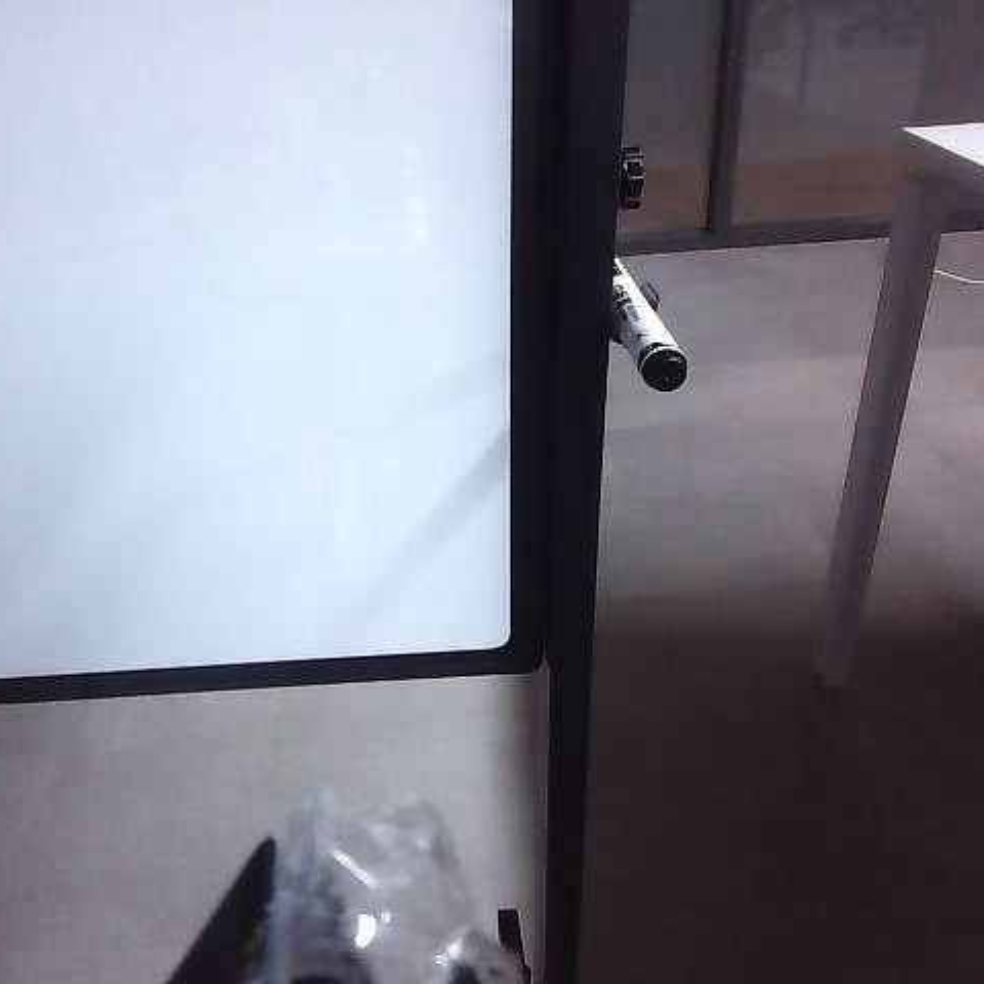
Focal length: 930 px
The whiteboard at x=109, y=353: how far in front of the fingers, along the direction the hand points? Answer: 29.1 cm
What side-to-side motion aligns the claw with the whiteboard at x=109, y=353? Answer: Left: 10.7 cm
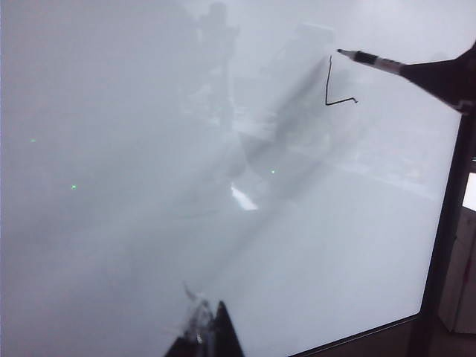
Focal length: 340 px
The whiteboard at x=177, y=152: how far in front of the fingers, along the direction the hand points? Answer: 30.6 cm
What side-to-side motion aligns the claw with the whiteboard at x=177, y=152? Answer: Left: 7.5 cm
